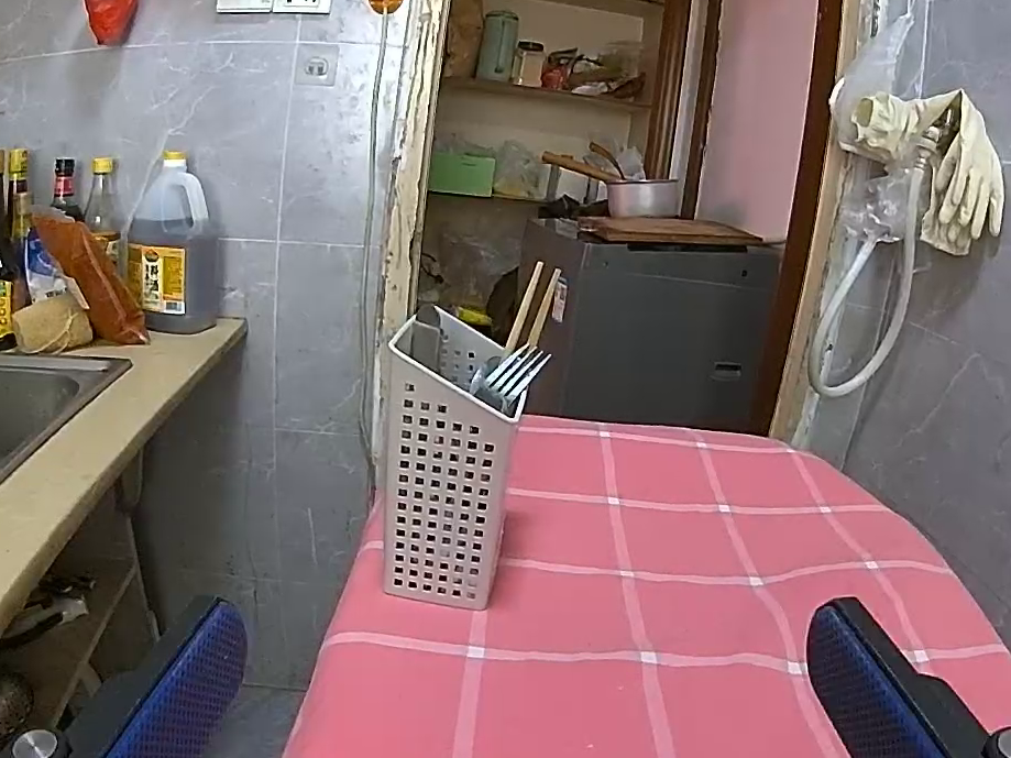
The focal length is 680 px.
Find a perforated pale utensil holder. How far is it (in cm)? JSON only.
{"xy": [449, 443], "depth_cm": 38.6}
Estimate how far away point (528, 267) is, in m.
1.76
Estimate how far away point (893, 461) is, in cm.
104.8
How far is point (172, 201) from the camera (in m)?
0.81
